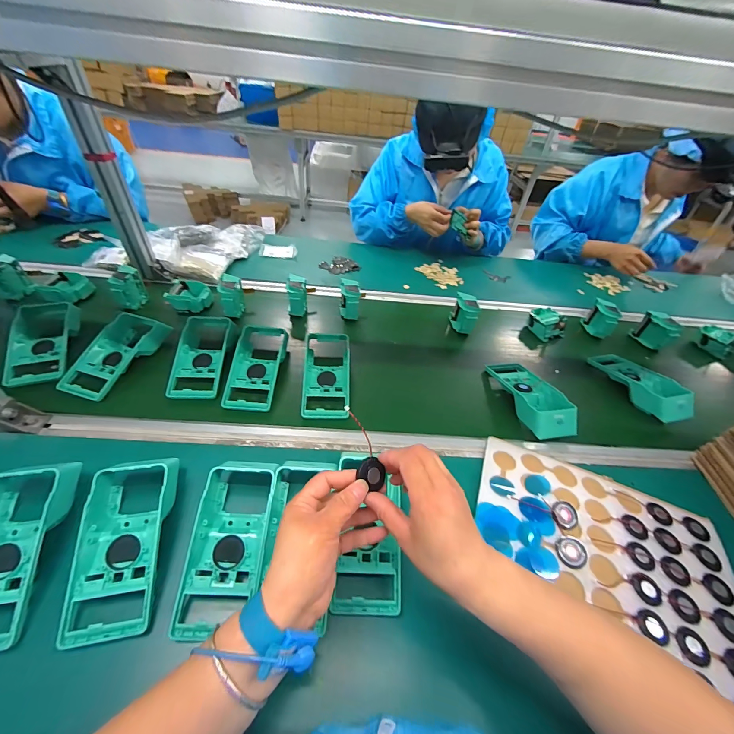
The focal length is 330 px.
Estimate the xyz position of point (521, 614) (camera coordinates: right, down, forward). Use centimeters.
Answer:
(11.3, 18.1, 24.0)

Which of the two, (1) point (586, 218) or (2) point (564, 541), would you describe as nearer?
(2) point (564, 541)

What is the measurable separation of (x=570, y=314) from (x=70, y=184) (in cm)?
144.3

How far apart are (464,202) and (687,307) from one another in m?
0.902

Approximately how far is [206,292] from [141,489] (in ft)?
1.467

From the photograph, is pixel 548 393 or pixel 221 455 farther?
pixel 548 393

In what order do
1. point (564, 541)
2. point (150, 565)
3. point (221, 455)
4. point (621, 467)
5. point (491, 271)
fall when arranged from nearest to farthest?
point (150, 565) → point (564, 541) → point (221, 455) → point (621, 467) → point (491, 271)

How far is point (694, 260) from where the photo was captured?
3.951 feet

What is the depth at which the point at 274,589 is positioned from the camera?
9.42 inches

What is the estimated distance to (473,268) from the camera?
40.04 inches

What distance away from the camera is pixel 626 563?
409 mm

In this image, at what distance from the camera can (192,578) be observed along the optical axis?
36.2cm

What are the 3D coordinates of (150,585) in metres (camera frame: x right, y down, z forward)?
(-0.234, 0.236, 0.354)

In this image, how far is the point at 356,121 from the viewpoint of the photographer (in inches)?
92.47

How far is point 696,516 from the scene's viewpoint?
477 millimetres

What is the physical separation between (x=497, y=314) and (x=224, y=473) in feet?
2.394

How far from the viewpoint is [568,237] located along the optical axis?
3.519 ft

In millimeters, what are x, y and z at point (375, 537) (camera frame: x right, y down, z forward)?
(9, 164, 316)

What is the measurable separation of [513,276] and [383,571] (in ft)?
3.018

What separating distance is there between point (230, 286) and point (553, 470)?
2.264 ft

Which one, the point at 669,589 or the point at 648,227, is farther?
the point at 648,227

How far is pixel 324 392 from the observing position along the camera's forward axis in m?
0.573

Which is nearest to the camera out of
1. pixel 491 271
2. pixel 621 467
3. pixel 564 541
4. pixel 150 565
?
pixel 150 565
